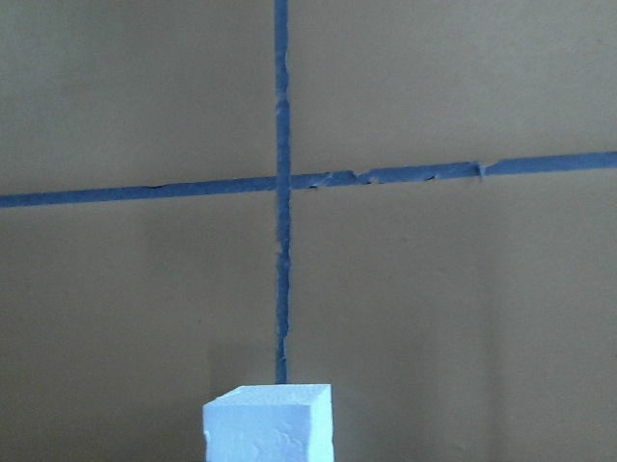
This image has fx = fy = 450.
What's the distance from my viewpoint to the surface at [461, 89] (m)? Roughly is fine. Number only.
0.29
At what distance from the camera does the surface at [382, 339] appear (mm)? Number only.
278
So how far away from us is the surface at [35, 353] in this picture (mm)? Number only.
326
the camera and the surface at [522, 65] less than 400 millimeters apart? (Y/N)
Y
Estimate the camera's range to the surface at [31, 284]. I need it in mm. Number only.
335
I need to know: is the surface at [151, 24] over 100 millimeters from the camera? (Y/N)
Y
